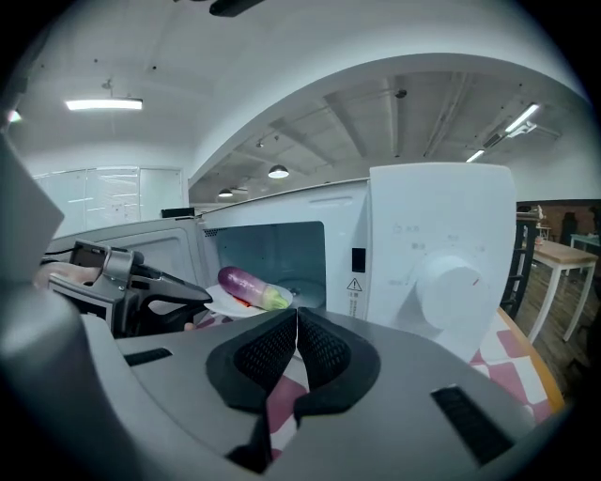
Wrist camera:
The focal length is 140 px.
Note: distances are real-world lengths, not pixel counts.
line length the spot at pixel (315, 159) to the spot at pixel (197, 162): 4.09 meters
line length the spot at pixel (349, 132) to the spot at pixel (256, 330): 5.00 meters
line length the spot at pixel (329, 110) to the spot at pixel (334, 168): 2.91 meters
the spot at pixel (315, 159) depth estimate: 5.00 meters
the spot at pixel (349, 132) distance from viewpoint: 3.56 meters
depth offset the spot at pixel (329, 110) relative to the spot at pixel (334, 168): -2.81 meters
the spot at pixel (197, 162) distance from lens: 2.31 meters
